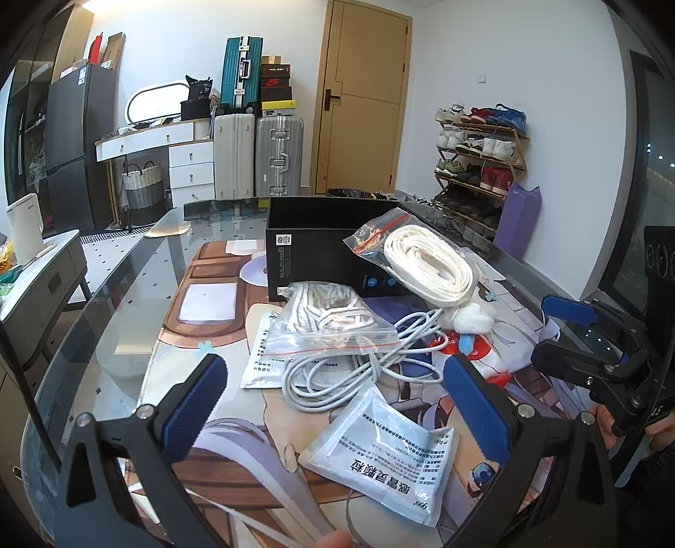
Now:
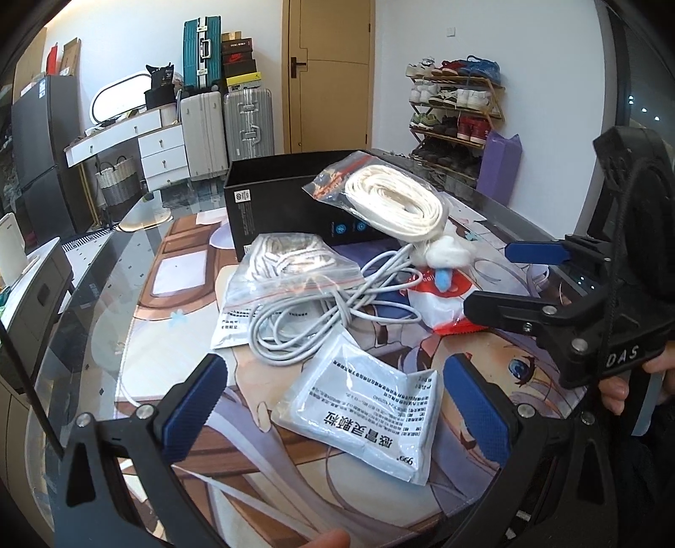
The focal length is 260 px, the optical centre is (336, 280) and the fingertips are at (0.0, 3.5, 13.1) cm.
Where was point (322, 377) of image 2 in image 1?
[351, 428]
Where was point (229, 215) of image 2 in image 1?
[267, 255]
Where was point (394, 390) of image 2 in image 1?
[415, 444]
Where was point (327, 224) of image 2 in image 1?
[360, 277]
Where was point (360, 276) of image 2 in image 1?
[397, 340]
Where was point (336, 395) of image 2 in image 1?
[363, 445]
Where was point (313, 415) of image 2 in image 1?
[340, 461]
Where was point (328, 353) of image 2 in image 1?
[358, 406]
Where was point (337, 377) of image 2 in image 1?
[365, 429]
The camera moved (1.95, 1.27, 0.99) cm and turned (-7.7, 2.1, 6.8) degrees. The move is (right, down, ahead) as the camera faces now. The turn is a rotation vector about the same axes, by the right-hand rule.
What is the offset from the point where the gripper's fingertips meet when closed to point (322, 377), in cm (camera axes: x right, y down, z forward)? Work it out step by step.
In image 1: (351, 428)
Lens distortion: too large to triangulate
Estimated depth ≈ 12.9 cm
Right of the camera ≈ -0.7 cm
Down from the camera ≈ 5.1 cm
Offset = (right, down, depth) - fingertips = (-0.7, 5.1, 12.9) - (0.0, 3.5, 13.1) = (-0.7, 1.6, -0.2) cm
Would closing now pinch that exact spot? maybe
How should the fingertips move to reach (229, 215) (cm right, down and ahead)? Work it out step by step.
In image 1: (267, 255)
Lens distortion: too large to triangulate
Estimated depth ≈ 20.1 cm
Right of the camera ≈ -9.0 cm
Down from the camera ≈ -5.4 cm
Offset = (right, down, depth) - fingertips = (-9.0, -5.4, 20.1) - (0.0, 3.5, 13.1) = (-9.0, -8.9, 7.0) cm
Would closing now pinch that exact spot? no
